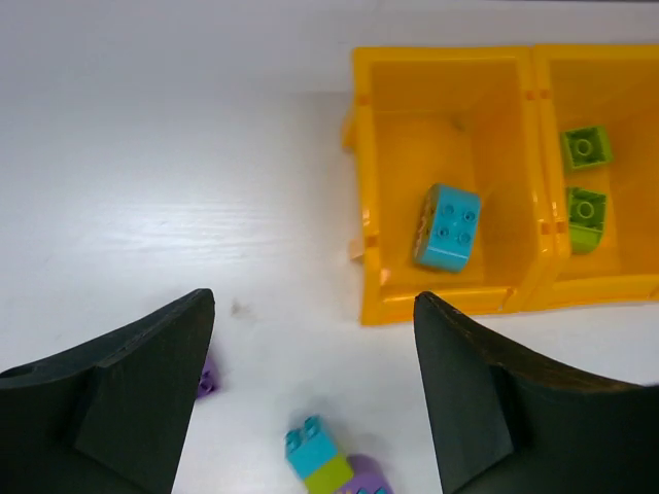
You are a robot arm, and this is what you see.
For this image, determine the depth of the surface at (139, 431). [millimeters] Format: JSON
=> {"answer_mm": 93}
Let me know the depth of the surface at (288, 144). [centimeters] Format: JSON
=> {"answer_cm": 31.9}
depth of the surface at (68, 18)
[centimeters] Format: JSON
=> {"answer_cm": 31.2}
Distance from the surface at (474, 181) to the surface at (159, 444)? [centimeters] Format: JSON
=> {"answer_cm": 29.7}
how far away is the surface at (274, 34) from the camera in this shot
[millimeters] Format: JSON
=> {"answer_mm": 325}
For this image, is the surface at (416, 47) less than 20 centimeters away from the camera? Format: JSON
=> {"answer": false}
